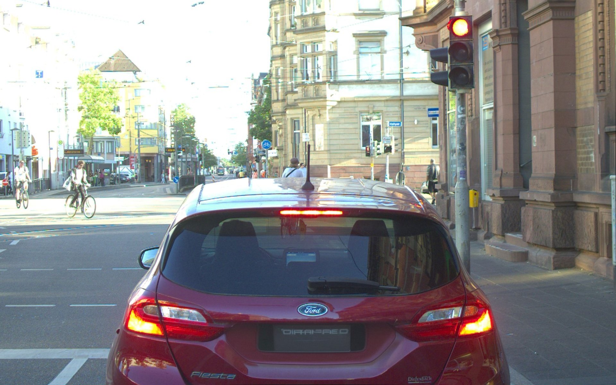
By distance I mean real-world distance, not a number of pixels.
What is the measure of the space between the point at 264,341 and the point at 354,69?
5901 cm

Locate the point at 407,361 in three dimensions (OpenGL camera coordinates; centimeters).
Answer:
(39, -66, -424)

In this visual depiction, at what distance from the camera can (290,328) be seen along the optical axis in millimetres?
4152

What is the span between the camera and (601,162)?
45.2 ft

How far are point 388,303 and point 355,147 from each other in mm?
58721

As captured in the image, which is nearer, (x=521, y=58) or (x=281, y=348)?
(x=281, y=348)

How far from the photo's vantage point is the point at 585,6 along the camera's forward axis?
14399mm

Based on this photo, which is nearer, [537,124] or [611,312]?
[611,312]

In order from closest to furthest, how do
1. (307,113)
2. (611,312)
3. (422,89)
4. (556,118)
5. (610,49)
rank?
1. (611,312)
2. (610,49)
3. (556,118)
4. (422,89)
5. (307,113)

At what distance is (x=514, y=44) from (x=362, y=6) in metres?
45.9

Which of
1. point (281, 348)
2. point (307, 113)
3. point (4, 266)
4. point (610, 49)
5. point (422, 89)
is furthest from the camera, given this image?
point (307, 113)

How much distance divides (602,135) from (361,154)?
49.0m

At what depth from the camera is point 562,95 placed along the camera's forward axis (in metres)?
14.5

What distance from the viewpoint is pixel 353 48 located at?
62.7m

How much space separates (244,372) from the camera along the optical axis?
406 centimetres

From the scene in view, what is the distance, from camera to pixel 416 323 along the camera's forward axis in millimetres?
4200

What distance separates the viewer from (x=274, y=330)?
4.16m

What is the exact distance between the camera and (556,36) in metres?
14.8

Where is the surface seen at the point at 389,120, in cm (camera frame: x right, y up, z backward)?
(479, 387, -6281)

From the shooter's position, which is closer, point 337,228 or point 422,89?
point 337,228

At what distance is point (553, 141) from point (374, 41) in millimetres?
48325

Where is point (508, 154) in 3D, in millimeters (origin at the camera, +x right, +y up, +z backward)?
(3264, 554, -17740)

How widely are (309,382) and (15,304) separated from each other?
8.89 m
